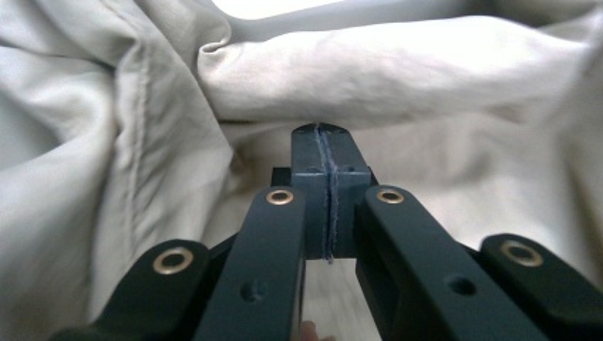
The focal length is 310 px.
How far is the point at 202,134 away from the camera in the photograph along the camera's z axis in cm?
13.5

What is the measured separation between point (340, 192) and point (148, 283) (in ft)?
0.179

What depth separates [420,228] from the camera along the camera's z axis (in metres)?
0.068

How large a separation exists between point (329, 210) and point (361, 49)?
70mm

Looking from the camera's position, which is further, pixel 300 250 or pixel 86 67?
pixel 86 67

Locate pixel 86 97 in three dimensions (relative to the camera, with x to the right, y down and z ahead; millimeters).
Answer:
(-82, -28, 117)

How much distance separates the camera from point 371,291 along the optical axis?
8.1 cm

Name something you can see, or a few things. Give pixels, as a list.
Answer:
- beige cloth [440,78]

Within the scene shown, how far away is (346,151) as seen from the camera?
103 mm

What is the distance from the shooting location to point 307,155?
0.334 feet

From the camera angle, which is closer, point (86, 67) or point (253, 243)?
point (253, 243)

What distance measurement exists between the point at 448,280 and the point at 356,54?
96 mm

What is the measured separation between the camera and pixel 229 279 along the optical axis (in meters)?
0.055

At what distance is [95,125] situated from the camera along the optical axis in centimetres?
11.4

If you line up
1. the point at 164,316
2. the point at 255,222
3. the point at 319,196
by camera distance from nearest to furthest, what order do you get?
the point at 164,316
the point at 255,222
the point at 319,196

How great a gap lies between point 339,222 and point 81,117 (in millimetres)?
104

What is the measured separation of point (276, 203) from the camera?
78mm

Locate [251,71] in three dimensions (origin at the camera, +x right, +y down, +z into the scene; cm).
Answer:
(-2.2, -4.3, 13.3)
